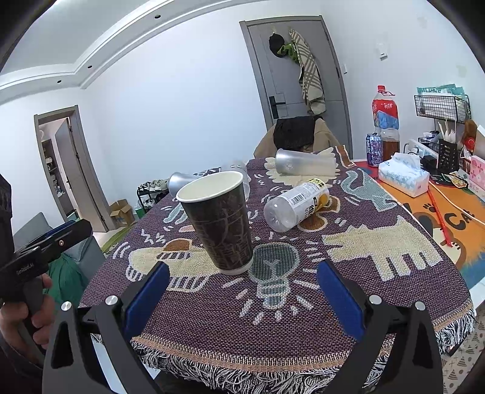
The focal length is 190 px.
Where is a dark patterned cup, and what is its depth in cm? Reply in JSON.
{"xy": [212, 200], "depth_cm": 19.8}
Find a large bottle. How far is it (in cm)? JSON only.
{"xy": [287, 209], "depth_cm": 31.0}
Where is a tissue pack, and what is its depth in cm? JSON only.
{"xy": [399, 173], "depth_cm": 34.1}
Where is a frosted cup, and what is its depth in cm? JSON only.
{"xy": [290, 161], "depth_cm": 56.1}
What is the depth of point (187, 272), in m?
0.289
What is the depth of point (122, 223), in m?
2.435
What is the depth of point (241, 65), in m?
1.479
